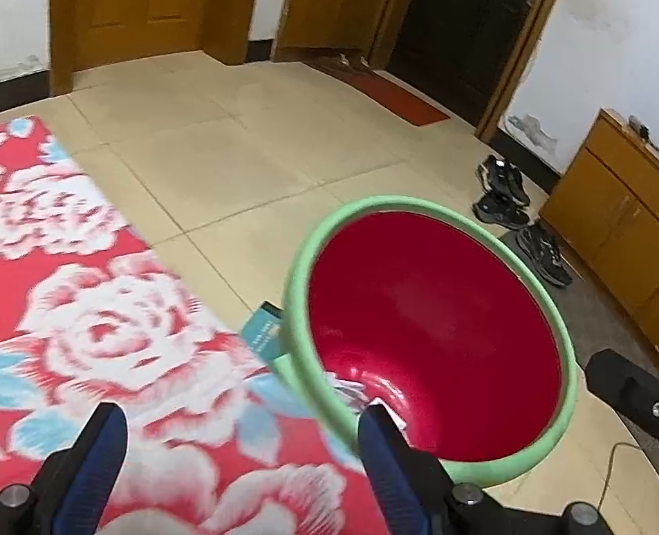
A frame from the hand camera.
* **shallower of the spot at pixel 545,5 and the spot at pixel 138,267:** The spot at pixel 138,267.
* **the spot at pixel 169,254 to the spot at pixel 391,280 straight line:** 695 mm.
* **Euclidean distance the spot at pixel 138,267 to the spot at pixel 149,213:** 908 mm.
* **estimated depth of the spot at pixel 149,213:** 1043 mm.
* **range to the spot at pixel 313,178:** 1374 mm.
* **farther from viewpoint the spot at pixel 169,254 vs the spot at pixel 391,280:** The spot at pixel 169,254.
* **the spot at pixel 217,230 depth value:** 1073 mm.
